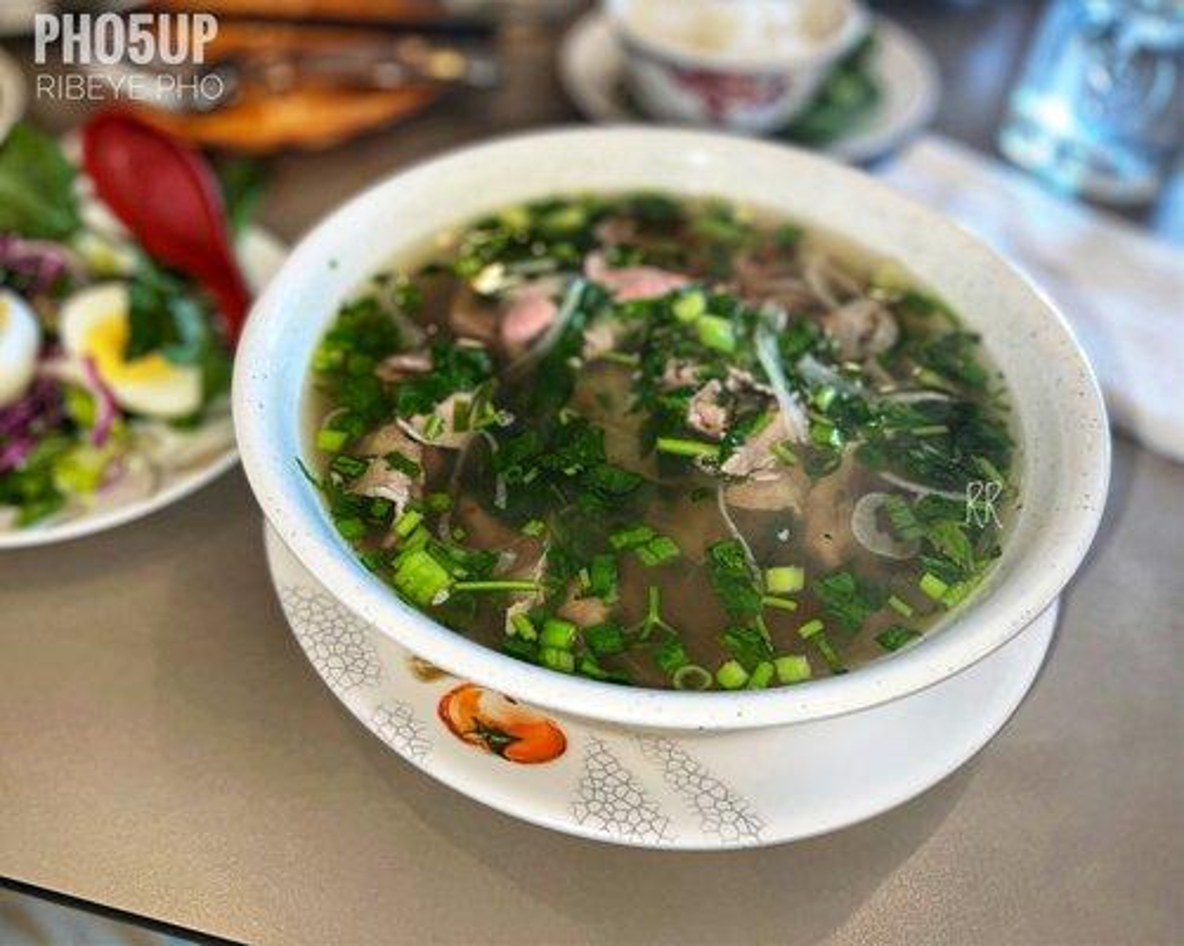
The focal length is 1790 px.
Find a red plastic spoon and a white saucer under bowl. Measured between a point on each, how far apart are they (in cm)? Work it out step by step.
Red plastic spoon: at (166, 204), depth ≈ 57.0 cm
White saucer under bowl: at (655, 762), depth ≈ 43.5 cm
Difference in the image plane ≈ 21.7 cm
Depth difference = 57.0 - 43.5 = 13.5 cm
Distance = √(difference in the image plane² + depth difference²) = √(21.7² + 13.5²) = 25.6 cm
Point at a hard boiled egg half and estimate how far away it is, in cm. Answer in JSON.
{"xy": [109, 360], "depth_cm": 54.9}
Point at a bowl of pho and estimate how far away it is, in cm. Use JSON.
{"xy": [667, 426], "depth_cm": 47.6}
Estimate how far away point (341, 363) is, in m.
0.490
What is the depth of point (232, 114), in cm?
64.4
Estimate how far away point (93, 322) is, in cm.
55.5
